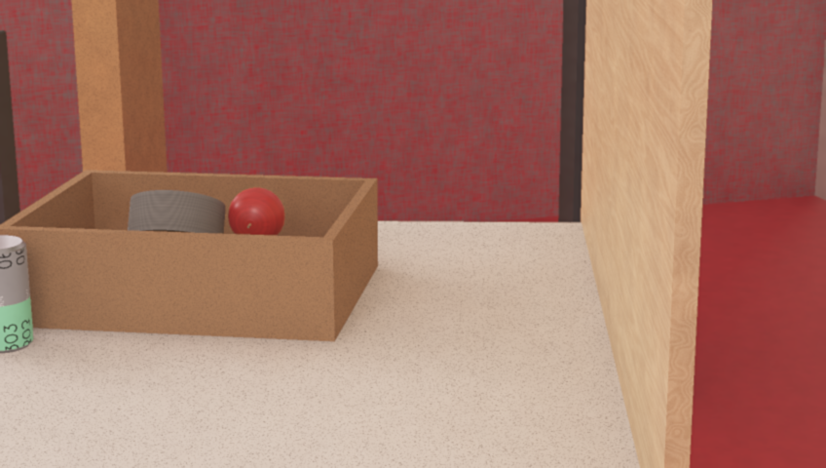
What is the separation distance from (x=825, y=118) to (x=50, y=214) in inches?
155.97

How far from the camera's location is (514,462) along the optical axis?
54.65 inches

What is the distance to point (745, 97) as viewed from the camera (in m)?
5.229

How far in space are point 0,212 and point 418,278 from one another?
188.4cm

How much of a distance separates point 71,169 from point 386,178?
3.349 feet

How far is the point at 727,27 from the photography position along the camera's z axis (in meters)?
5.139

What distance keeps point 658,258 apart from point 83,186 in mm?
973

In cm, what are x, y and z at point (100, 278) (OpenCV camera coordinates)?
(-36.2, 5.1, 172.4)

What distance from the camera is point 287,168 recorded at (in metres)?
4.833

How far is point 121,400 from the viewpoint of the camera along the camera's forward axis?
5.057 feet

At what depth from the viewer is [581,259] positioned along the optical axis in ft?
6.627

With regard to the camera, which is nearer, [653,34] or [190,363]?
[653,34]

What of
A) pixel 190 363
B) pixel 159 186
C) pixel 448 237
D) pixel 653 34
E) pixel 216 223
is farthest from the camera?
pixel 448 237

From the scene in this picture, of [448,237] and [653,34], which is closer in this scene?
[653,34]

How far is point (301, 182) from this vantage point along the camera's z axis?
6.428 ft

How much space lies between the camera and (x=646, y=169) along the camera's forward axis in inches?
52.86

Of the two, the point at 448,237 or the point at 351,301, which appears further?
the point at 448,237

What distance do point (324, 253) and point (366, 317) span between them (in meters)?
0.147

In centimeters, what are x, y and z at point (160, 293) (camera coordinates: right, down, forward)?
(-29.2, 6.9, 171.8)

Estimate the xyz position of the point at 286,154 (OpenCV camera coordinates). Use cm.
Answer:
(-40.9, -25.7, 482.0)

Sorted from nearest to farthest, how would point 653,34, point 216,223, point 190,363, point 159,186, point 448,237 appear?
point 653,34
point 190,363
point 216,223
point 159,186
point 448,237

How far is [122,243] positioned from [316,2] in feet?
10.171

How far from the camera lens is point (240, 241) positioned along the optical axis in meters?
1.687
